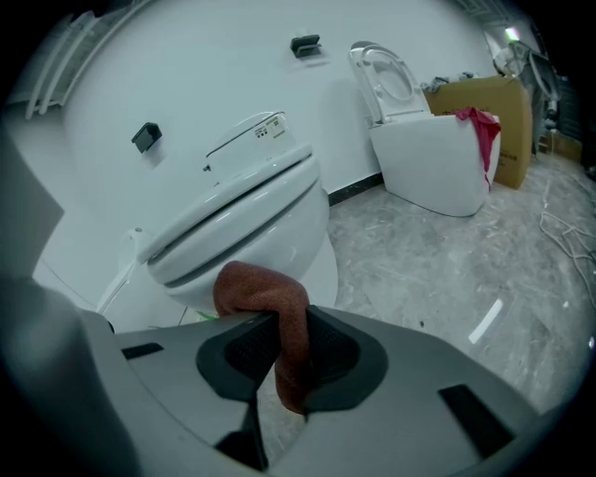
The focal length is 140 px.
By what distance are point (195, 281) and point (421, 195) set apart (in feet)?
2.886

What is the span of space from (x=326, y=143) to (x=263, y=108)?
1.454 feet

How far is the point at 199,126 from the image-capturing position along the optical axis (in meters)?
0.618

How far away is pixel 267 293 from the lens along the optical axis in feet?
0.309

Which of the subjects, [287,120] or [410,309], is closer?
[410,309]

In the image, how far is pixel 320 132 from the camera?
753mm

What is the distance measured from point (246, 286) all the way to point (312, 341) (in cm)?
6.2

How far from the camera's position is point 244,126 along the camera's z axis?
1.491 ft

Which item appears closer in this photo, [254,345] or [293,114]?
[254,345]

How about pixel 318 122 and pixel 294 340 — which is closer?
pixel 294 340

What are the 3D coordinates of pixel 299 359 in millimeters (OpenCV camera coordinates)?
(2, 91, 87)

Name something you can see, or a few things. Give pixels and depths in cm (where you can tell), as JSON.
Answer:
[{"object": "pink cloth", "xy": [483, 130]}, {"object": "brown cloth", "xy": [270, 299], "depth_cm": 9.2}, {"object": "cardboard box", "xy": [508, 103]}]

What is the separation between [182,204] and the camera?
0.822 metres

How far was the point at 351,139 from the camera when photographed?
2.586 feet

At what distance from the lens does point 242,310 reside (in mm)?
95

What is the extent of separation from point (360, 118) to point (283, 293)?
1.124 m

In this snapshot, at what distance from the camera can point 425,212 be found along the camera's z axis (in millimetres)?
544

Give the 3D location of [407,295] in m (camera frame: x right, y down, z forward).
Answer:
(0.327, 0.173, 0.339)
